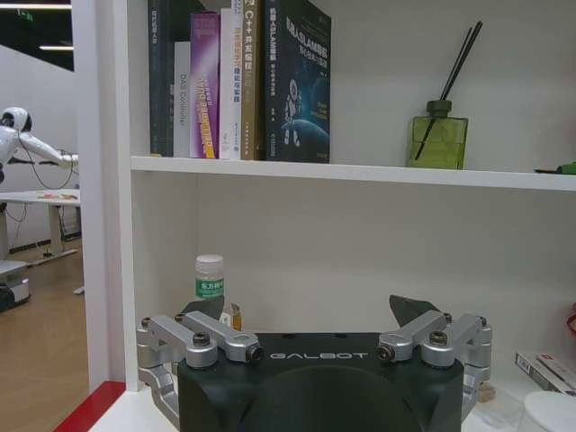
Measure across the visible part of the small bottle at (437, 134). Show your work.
Actual size ≈ 8.7 cm
Edges: (412, 132), (465, 137)
Size in the image = √((465 − 412)² + (137 − 132)²) = 53 px
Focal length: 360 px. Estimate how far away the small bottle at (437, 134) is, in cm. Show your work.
Distance from the camera = focal length × actual size / size in the image = 360 × 8.7 / 53 = 59.1 cm
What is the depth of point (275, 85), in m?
0.462
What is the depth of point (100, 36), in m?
0.667
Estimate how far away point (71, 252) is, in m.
3.834
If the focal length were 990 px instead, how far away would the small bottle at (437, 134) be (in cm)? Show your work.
Distance from the camera = focal length × actual size / size in the image = 990 × 8.7 / 53 = 162.5 cm
